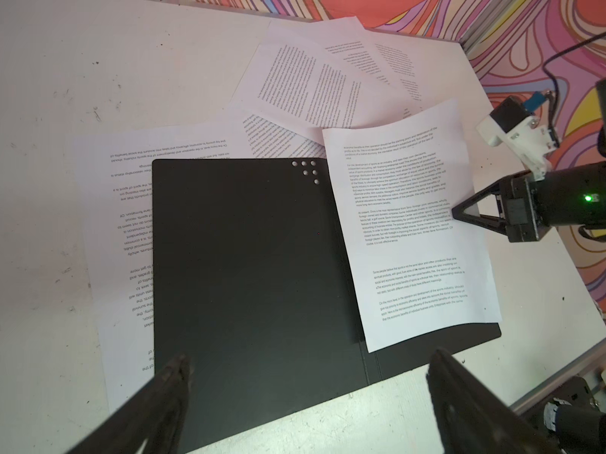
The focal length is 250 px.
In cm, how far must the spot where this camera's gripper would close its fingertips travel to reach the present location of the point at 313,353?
24.0

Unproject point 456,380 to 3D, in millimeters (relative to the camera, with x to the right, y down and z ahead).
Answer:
(47, 44, 77)

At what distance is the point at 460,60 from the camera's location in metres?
0.641

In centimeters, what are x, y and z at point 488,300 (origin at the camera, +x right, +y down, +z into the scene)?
(28.4, 10.5, 38.4)

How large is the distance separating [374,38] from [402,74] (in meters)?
0.103

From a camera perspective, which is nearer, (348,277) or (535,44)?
(348,277)

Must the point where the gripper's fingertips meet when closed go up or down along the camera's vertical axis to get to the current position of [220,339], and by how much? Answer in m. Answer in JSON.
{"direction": "down", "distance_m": 0.069}

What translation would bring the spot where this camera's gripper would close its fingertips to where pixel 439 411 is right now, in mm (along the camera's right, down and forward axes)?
(46, 10, -7)

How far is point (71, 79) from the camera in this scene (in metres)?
0.336

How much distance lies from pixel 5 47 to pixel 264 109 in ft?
1.063

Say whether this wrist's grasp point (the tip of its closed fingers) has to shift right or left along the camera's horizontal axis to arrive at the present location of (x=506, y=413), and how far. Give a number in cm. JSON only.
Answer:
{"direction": "right", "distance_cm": 5.1}

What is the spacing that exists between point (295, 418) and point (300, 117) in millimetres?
397

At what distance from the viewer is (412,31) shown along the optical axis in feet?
2.052

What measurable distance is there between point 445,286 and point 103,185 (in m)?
0.475

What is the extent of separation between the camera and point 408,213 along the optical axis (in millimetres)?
396

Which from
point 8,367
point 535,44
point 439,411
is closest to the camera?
point 439,411

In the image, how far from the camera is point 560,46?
0.531 meters

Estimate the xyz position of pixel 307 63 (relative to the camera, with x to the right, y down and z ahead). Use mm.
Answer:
(10, -287, 474)

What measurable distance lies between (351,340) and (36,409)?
1.039ft

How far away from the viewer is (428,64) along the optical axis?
1.942 feet

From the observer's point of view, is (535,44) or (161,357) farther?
(535,44)

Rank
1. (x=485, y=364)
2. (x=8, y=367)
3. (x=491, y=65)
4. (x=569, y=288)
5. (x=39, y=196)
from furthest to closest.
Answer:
(x=491, y=65)
(x=569, y=288)
(x=485, y=364)
(x=39, y=196)
(x=8, y=367)

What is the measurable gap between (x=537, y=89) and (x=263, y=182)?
68.4 cm

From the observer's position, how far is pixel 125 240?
0.295m

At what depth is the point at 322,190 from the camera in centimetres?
39.1

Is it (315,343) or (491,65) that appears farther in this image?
(491,65)

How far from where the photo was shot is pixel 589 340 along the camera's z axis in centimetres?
45.8
